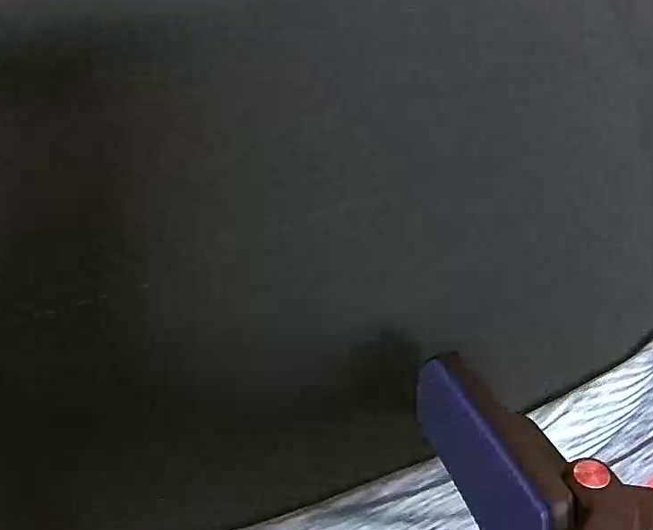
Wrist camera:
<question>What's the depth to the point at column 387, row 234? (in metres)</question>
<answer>Around 0.13m</answer>
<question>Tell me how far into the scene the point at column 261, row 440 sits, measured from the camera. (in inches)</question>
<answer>Around 5in</answer>
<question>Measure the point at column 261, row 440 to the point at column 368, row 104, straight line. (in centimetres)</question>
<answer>Around 8cm</answer>
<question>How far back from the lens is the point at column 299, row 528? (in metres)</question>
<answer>Around 0.11m</answer>
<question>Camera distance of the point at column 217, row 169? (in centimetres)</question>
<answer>Around 12cm</answer>
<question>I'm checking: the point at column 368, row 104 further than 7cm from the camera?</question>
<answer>Yes</answer>
